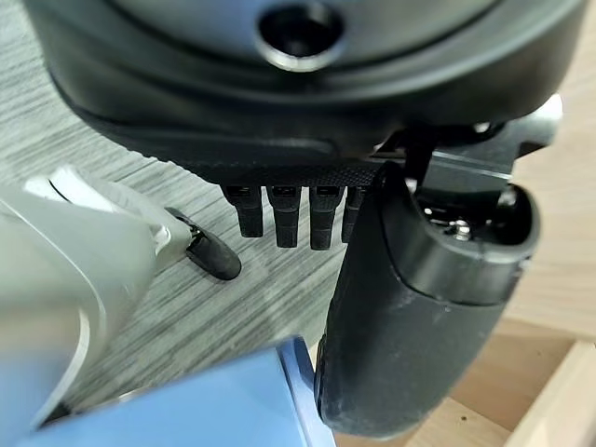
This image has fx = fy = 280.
The depth at point (225, 322) is 24.3 inches.
The camera is separated from point (398, 406) by 3.0 inches.
The actual distance between point (225, 322) and point (398, 406) is close to 23.6 inches.
